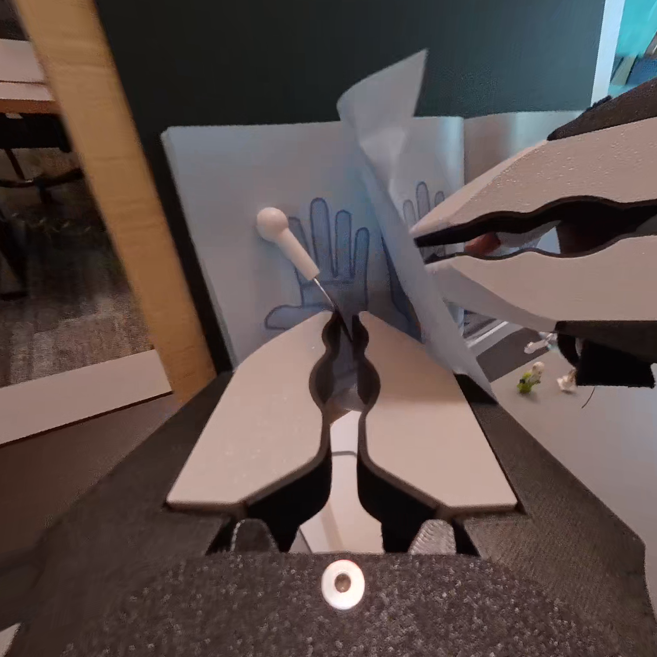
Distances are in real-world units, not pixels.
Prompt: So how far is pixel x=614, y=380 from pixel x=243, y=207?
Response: 13.8 cm.

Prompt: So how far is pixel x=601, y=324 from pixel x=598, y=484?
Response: 31.9 cm.

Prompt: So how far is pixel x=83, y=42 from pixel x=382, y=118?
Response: 8.0 cm.

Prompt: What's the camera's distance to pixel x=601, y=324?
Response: 10.6 cm.

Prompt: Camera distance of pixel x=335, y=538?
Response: 26.4 cm.

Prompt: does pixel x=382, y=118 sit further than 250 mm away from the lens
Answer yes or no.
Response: No.

